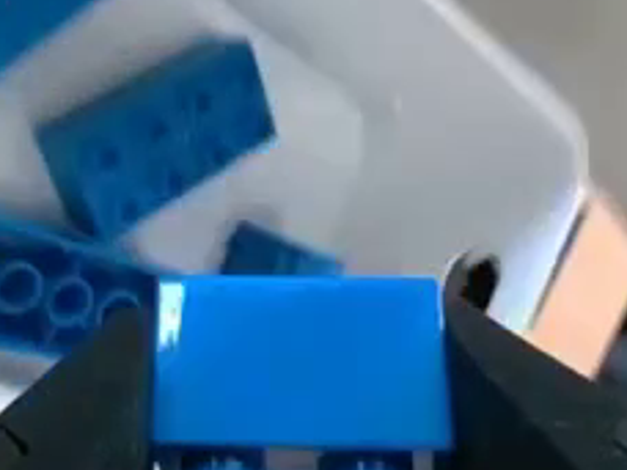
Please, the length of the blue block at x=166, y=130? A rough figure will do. Roughly 0.07 metres.
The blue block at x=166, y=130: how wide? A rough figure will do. Roughly 0.03 metres.
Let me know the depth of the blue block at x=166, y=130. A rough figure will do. Roughly 0.25 metres.
